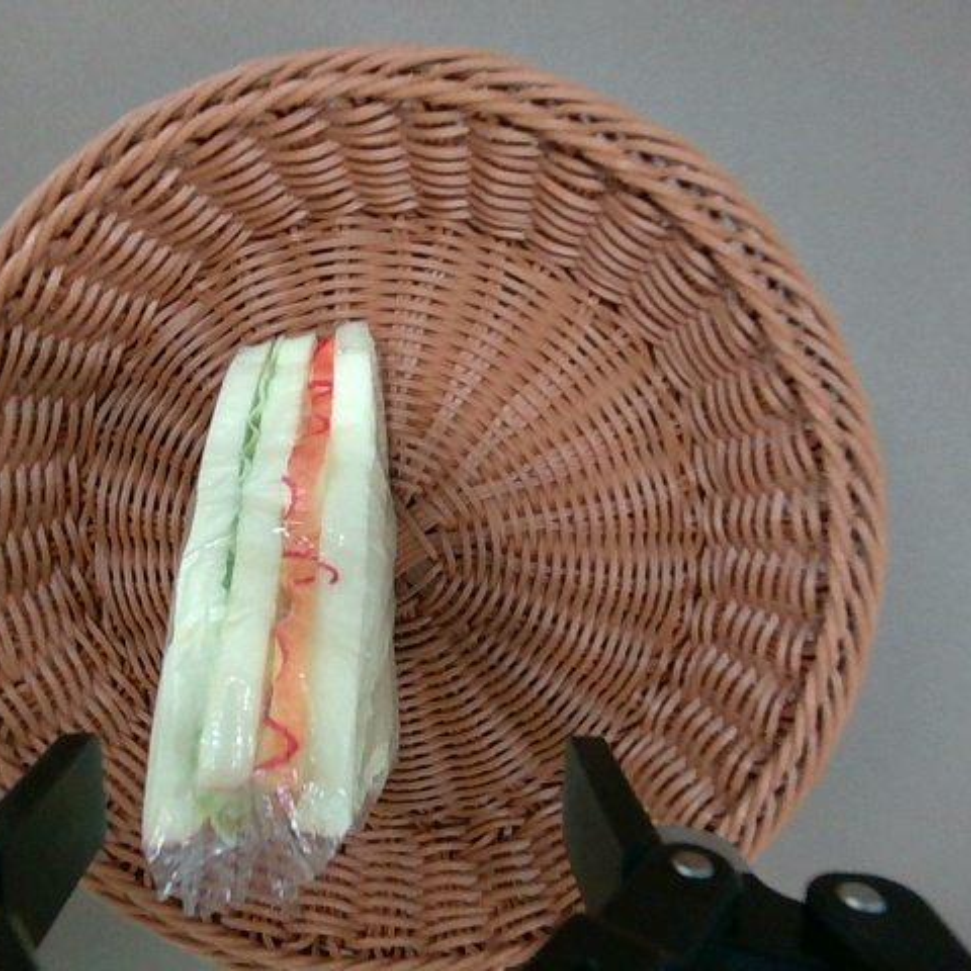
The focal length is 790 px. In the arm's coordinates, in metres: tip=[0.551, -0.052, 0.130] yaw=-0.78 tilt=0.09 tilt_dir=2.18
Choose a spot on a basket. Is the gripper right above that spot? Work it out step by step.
Basket: at (638, 480)
Spot straight below the gripper: (351, 710)
Error right in the picture: about 0.085 m
Error up in the picture: about 0.041 m
Picture right, in the arm's axes = (cos(yaw), sin(yaw)) = (cos(-0.78), sin(-0.78)) = (0.711, -0.703)
Picture up, in the arm's axes = (-sin(yaw), cos(yaw)) = (0.703, 0.711)
Move = error right * picture right + error up * picture up = 0.085 * (0.711, -0.703) + 0.041 * (0.703, 0.711) = (0.089, -0.031) m
Goal = tip + move = (0.551, -0.052) + (0.089, -0.031) = (0.640, -0.083) m
Length of the move = sqrt(0.089^2 + (-0.031)^2) = 0.094 m
Lined up (within 0.02 m)? 0.094 >= 0.02, so no
